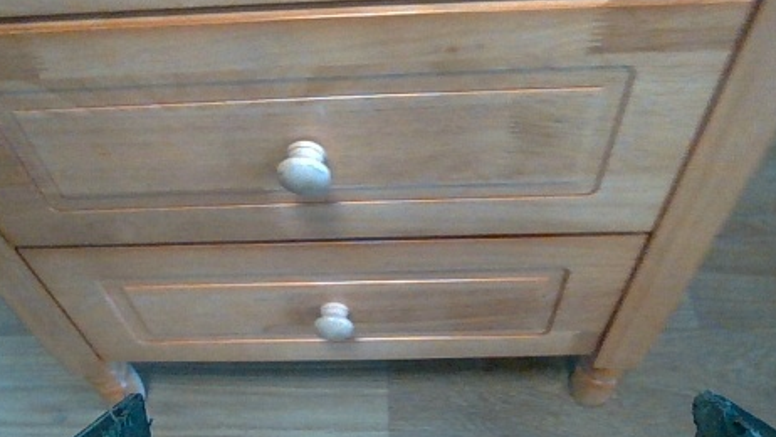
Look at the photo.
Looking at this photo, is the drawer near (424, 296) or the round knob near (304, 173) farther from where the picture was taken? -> The drawer
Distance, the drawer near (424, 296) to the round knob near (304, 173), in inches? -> 5.8 inches
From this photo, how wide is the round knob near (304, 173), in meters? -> 0.023 meters
